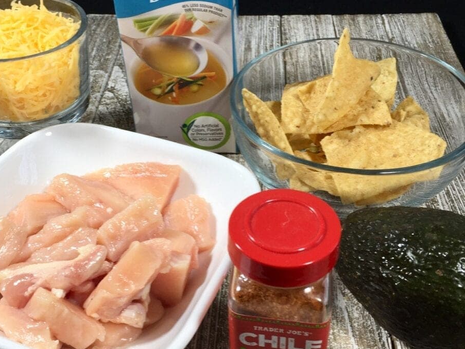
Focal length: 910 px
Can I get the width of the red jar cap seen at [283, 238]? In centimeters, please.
4.8 cm.
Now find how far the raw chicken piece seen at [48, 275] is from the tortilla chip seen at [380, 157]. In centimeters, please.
20.5 cm.
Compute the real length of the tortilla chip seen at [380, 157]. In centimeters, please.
8.5 cm.
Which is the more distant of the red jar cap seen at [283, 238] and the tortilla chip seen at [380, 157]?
The tortilla chip.
